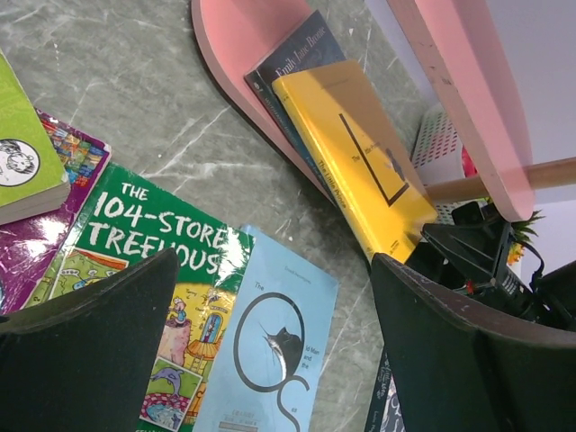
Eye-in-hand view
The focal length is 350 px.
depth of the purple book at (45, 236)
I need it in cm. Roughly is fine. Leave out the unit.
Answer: 20
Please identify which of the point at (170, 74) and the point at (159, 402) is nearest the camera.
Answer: point at (159, 402)
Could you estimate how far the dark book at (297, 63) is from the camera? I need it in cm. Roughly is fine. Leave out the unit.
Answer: 36
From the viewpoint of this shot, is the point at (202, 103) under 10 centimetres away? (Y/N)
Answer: N
